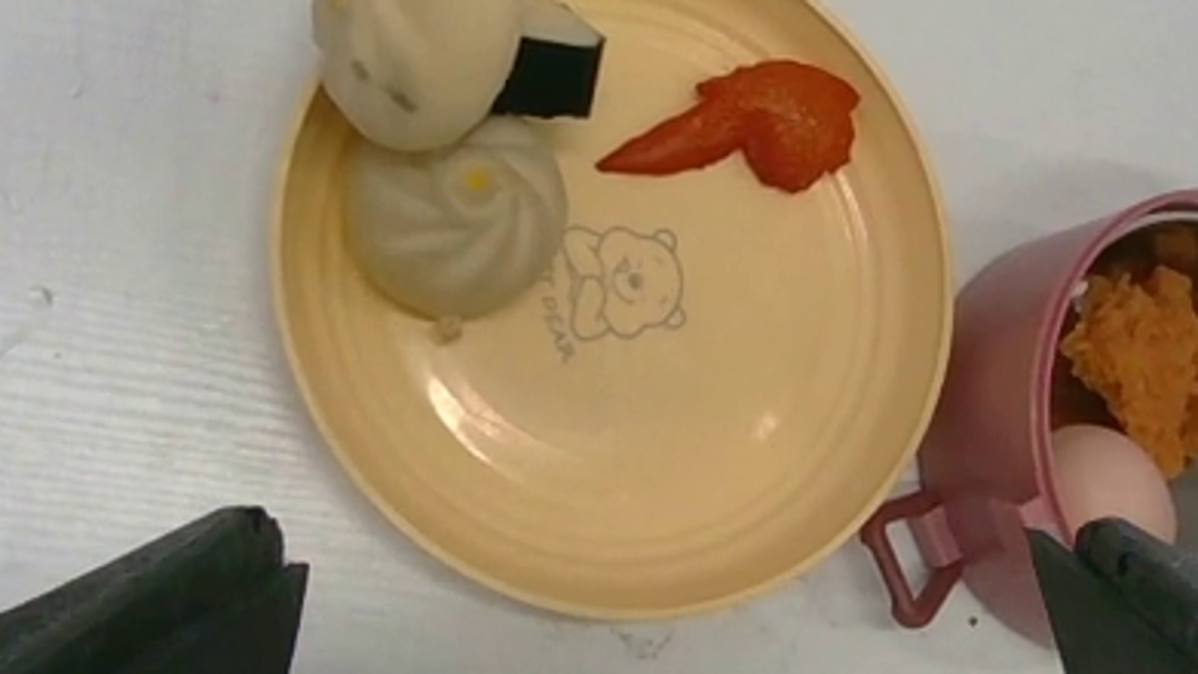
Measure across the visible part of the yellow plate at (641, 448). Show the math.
Actual size ≈ 19.8 cm
Opposite edges: (364, 492), (877, 73)
Size in pixels = sqrt((877 - 364)^2 + (492 - 73)^2) = 662 px
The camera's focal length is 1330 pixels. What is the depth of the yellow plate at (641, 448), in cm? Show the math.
Depth = focal length * actual size / size in pixels = 1330 * 19.8 / 662 = 39.8 cm
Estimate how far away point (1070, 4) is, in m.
0.471
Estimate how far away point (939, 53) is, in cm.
44.8
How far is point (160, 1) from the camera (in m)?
0.356
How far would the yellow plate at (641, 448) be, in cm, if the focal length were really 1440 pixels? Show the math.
Depth = focal length * actual size / size in pixels = 1440 * 19.8 / 662 = 43.1 cm
